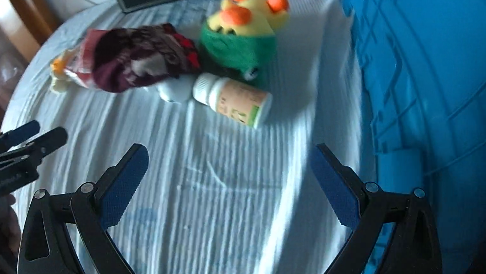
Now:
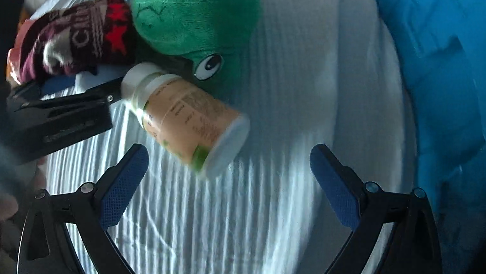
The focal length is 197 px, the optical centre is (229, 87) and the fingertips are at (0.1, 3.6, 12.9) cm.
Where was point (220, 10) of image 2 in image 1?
[259, 45]
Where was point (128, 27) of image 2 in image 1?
[196, 51]
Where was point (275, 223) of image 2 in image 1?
[287, 161]
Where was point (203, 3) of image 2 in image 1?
[251, 41]
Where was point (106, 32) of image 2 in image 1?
[186, 55]
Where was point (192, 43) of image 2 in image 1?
[243, 61]
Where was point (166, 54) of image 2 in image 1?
[226, 66]
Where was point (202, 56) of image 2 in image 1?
[247, 68]
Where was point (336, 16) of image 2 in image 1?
[321, 46]
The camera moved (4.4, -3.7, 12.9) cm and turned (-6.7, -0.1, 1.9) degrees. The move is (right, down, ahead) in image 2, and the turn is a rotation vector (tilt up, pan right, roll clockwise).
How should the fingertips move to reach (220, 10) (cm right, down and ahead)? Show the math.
Match in image 1: (259, 45)
Lens distortion: small
Corrected for the turn = (259, 45) rotated by (6.7, 0.1, -1.9) degrees = (259, 19)
Parallax in x = 259 − 220 = 39 px
Pixels from centre = 259 − 229 = 30 px
Depth = (focal length × move right − pixels from centre × move ahead) ÷ parallax = (197 × 4.4 − 30 × 12.9) ÷ 39 = (866.8 − 387) ÷ 39 = 479.8 ÷ 39 = 12.3 cm
Right of the camera ≈ -0.6 cm
Down from the camera ≈ -5.1 cm
Offset = (right, down, depth) − fingertips = (-0.6, -5.1, 12.3) − (0.1, 3.6, 12.9) = (-0.7, -8.7, -0.6) cm
Would the fingertips close on that exact spot? no
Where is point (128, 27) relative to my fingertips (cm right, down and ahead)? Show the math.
Match in image 1: (196, 51)
Lens distortion: too large to triangulate
Depth by eye ≈ 14.8 cm
Right of the camera ≈ -8.7 cm
Down from the camera ≈ -5.2 cm
Offset = (right, down, depth) − fingertips = (-8.7, -5.2, 14.8) − (0.1, 3.6, 12.9) = (-8.8, -8.8, 1.9) cm
Would the fingertips close on that exact spot? no
